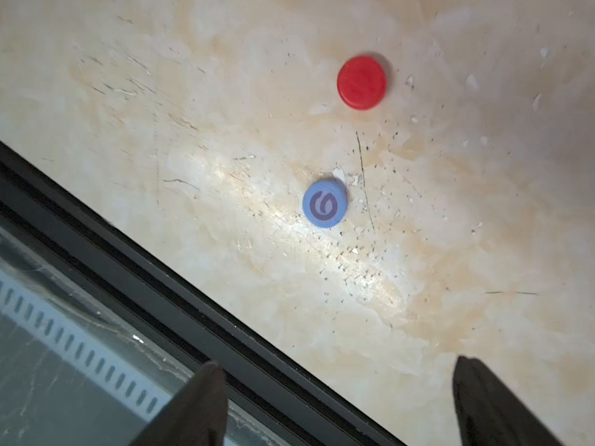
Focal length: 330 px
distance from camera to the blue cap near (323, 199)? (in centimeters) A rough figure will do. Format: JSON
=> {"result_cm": 23}
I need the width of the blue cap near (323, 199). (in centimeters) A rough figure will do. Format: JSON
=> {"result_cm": 3}
